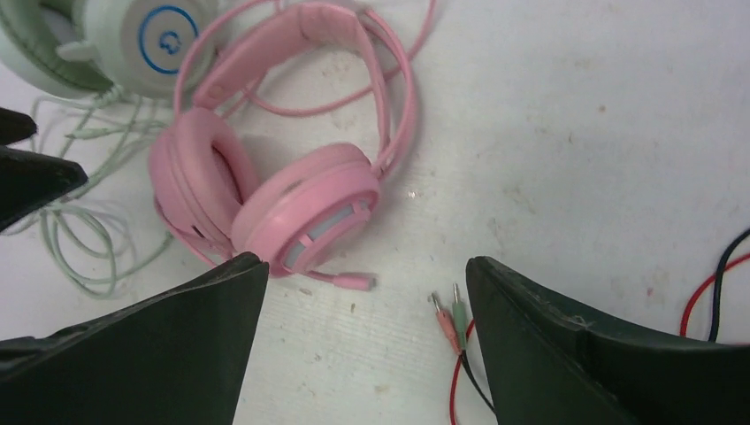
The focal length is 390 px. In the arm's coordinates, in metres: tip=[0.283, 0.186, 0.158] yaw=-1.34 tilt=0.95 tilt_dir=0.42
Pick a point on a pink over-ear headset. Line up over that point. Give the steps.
Pink over-ear headset: pixel (282, 219)
Spot straight below the gripper: (418, 246)
Gap right in the picture ~ -0.062 m
Gap up in the picture ~ 0.018 m
Picture right, in the arm's axes = (cos(yaw), sin(yaw)) = (cos(-1.34), sin(-1.34)) = (0.229, -0.973)
Picture up, in the arm's axes = (-sin(yaw), cos(yaw)) = (0.973, 0.229)
Move = gap right * picture right + gap up * picture up = -0.062 * (0.229, -0.973) + 0.018 * (0.973, 0.229) = (0.003, 0.064) m
New position = tip + move = (0.283, 0.186) + (0.003, 0.064) = (0.286, 0.250) m
Length of the move = sqrt(0.003**2 + 0.064**2) = 0.064 m
Lined up before moving (within 0.02 m)? 0.064 >= 0.02, so no
